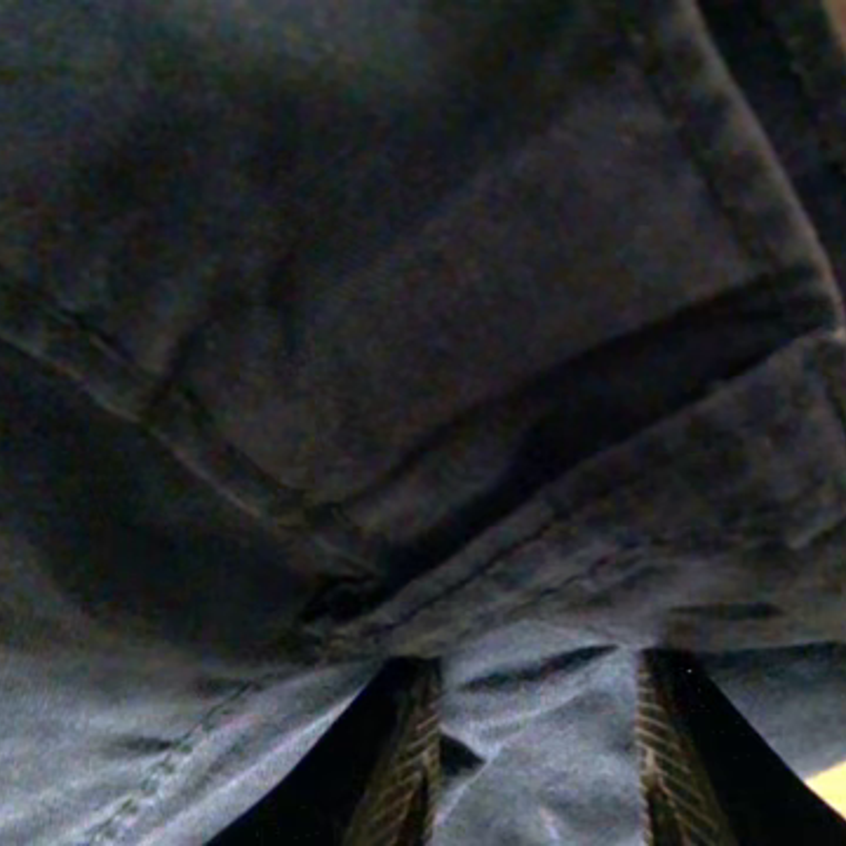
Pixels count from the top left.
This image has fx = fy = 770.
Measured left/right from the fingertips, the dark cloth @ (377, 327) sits 0.6 inches left.
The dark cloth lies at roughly 3.1 inches from the camera.
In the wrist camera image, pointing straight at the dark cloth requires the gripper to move up.
